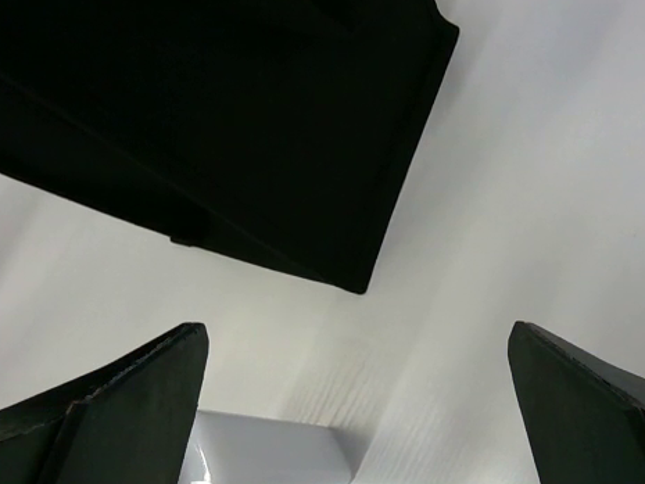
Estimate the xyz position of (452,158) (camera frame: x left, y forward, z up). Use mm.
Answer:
(-105, 433, 67)

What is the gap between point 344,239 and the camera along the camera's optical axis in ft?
1.345

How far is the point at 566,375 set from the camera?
0.106m

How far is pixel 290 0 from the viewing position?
28.2 centimetres

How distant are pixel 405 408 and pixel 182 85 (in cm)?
25.5

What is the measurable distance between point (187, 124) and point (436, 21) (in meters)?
0.257

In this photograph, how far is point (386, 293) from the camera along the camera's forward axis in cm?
41.7

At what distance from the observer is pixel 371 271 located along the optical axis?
16.84 inches

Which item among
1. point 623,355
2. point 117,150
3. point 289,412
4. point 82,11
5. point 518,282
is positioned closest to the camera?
point 82,11

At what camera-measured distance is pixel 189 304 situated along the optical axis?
495 millimetres

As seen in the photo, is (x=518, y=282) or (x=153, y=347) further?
(x=518, y=282)

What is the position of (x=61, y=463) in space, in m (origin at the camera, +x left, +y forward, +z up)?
(0.038, 0.080, -0.032)

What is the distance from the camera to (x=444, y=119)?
449 mm

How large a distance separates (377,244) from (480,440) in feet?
0.541

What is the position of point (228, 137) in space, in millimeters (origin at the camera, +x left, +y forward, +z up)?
(53, 312, 58)

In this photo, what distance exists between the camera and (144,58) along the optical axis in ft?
0.875

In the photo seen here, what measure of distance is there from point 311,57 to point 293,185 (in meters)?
0.080

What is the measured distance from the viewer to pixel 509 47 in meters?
0.446

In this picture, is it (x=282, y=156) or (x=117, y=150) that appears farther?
(x=282, y=156)

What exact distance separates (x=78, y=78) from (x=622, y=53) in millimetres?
376

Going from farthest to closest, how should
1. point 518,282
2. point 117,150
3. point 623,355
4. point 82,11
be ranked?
point 518,282
point 623,355
point 117,150
point 82,11

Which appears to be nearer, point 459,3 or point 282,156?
point 282,156

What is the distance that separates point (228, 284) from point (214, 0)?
0.262 meters
